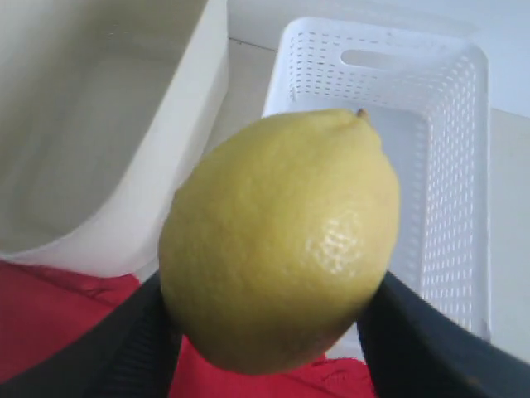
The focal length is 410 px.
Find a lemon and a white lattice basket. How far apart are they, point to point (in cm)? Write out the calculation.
Lemon: pixel (277, 244), depth ≈ 8.3 cm
White lattice basket: pixel (420, 83), depth ≈ 31.4 cm
Offset in the image plane ≈ 14.7 cm
Depth offset = 31.4 - 8.3 = 23.1 cm
Distance = sqrt(offset in the image plane^2 + depth offset^2) = sqrt(14.7^2 + 23.1^2) = 27.4 cm
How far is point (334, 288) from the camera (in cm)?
8.7
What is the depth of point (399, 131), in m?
0.357
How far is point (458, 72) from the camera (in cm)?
29.2
